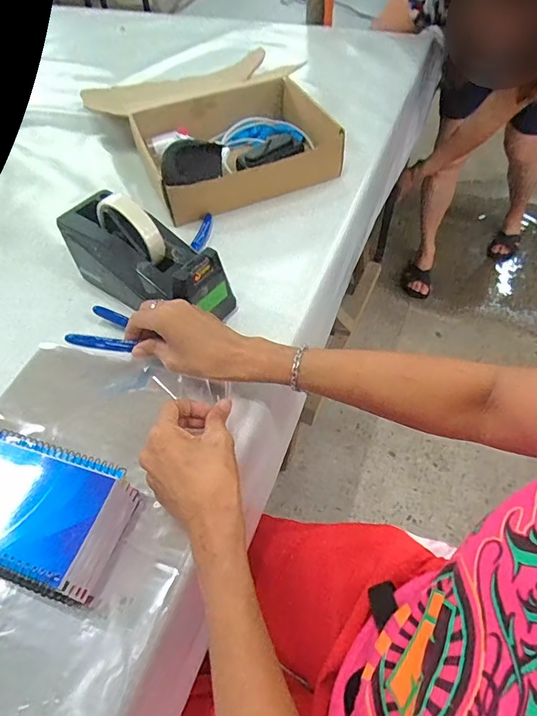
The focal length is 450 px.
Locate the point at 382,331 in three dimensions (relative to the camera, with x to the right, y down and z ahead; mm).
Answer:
(378, -88, 1493)

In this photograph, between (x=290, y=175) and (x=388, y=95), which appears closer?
(x=290, y=175)

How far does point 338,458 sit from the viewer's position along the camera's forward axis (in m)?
1.255

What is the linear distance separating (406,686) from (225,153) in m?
0.657

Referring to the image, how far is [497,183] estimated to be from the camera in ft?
5.651

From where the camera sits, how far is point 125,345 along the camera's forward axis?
1.516 ft

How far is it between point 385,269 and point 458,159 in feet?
1.545

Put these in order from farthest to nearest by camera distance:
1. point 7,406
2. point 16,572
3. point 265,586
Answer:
1. point 265,586
2. point 7,406
3. point 16,572

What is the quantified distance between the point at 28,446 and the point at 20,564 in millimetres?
93

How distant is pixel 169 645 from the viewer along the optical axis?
338 millimetres

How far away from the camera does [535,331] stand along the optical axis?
4.724 feet

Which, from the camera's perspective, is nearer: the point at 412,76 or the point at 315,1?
the point at 412,76

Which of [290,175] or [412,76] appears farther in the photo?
[412,76]

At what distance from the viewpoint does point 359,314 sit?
144.2 cm

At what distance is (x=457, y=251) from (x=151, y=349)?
1.494 meters

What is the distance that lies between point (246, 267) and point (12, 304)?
29.0 centimetres

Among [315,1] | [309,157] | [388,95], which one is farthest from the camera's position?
[315,1]

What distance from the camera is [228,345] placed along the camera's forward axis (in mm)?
412

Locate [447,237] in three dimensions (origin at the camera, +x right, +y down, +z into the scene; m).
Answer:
(0.676, -0.453, 1.701)

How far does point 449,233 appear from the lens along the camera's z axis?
5.637 feet

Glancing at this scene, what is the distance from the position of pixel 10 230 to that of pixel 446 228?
155.0 cm

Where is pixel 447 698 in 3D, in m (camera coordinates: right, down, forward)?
(0.088, 0.168, 0.222)

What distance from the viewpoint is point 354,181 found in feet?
2.203
